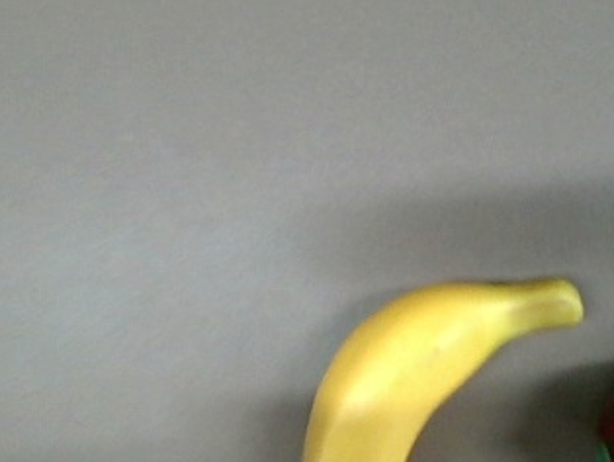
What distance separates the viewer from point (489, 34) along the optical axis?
0.279m

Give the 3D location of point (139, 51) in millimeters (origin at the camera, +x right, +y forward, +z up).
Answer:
(-64, 293, 68)

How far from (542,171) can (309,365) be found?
0.361 feet

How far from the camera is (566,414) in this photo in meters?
0.272

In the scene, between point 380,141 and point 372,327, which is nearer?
point 372,327

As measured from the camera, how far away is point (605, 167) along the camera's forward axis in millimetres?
273

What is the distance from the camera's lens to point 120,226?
292mm

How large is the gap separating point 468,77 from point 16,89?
173mm

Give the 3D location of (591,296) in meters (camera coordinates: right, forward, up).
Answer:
(0.101, 0.271, -0.024)

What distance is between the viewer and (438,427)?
0.277m

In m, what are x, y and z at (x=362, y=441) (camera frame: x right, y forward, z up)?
(0.018, 0.245, -0.069)

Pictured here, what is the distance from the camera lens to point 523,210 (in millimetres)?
275

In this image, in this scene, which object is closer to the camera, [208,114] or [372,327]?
[372,327]

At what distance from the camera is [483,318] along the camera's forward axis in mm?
252

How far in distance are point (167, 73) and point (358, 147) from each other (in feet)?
0.257

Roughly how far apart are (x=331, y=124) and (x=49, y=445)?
166 mm

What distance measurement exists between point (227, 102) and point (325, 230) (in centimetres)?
6.0

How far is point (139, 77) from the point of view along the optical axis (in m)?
0.293

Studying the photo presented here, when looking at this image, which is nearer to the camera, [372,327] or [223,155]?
[372,327]

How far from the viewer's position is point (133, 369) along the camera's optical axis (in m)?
0.290

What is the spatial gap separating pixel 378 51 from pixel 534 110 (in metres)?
0.060
